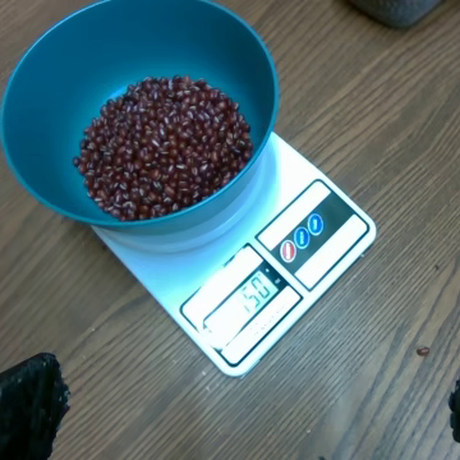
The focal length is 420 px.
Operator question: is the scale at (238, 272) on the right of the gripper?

no

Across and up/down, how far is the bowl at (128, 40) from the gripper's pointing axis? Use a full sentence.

The alignment correction needed for the bowl at (128, 40) in the gripper's frame is 100 mm left and 65 mm up.

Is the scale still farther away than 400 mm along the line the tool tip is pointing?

no

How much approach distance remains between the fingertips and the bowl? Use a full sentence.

Depth-wise, along the approach, the bowl lies in front of the fingers by 256 mm.

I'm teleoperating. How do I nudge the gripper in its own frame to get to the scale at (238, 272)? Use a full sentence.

Using the gripper's own axes, the move from the fingertips to the scale at (238, 272) is 21 mm left, 83 mm down and 179 mm forward.

